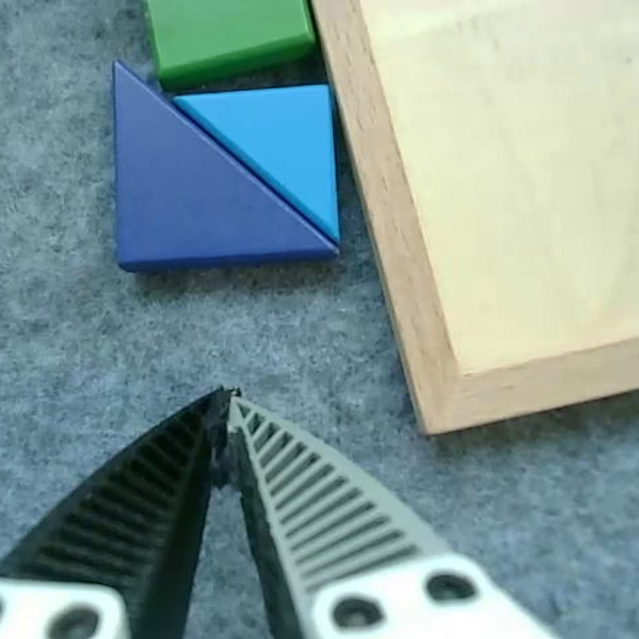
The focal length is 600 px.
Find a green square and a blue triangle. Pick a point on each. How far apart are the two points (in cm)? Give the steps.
Green square: pixel (209, 40), depth ≈ 12.9 cm
Blue triangle: pixel (277, 129), depth ≈ 12.6 cm
Offset in the image plane ≈ 2.5 cm
Depth offset = 12.9 - 12.6 = 0.3 cm
Total distance = √(offset in the image plane² + depth offset²) = √(2.5² + 0.3²) = 2.5 cm
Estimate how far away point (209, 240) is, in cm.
12.6
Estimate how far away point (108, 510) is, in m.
0.091
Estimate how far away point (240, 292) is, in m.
0.134
